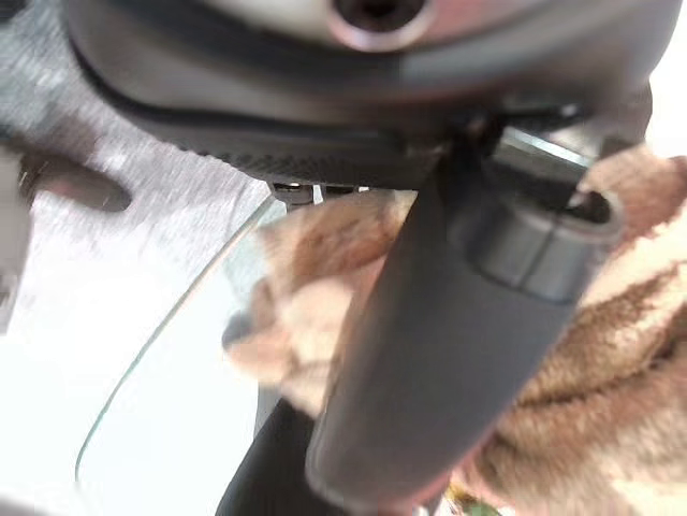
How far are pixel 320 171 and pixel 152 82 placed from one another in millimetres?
36

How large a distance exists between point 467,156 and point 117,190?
62.8 centimetres

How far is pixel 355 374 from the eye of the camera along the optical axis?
0.08 meters

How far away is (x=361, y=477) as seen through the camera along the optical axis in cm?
9.0

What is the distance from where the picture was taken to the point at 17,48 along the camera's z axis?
38.7 centimetres

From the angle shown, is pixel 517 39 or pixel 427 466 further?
pixel 427 466

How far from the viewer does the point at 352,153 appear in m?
0.06

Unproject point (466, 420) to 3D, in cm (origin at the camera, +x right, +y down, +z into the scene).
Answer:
(2.3, 3.2, 6.9)

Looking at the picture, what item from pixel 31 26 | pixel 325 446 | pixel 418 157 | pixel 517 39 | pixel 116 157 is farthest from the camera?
pixel 116 157

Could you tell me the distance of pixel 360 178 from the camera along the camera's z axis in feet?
0.27

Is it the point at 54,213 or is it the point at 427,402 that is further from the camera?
the point at 54,213

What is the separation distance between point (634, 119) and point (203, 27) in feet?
0.25

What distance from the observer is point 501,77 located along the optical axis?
45 mm

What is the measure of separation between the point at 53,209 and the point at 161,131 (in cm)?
61.6

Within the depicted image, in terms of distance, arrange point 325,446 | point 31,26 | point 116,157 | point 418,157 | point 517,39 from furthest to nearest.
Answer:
point 116,157
point 31,26
point 325,446
point 418,157
point 517,39

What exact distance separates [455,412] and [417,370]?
0.01 m

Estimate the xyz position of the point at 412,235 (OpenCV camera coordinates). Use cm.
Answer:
(1.0, -0.7, 6.2)

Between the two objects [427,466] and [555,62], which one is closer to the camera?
[555,62]

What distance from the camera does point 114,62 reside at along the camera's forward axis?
49mm

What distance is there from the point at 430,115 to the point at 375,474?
3.44 inches

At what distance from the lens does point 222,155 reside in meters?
0.07

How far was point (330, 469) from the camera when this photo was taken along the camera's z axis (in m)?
0.09

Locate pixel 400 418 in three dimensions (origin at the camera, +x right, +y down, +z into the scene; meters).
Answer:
(0.009, 0.034, 0.075)
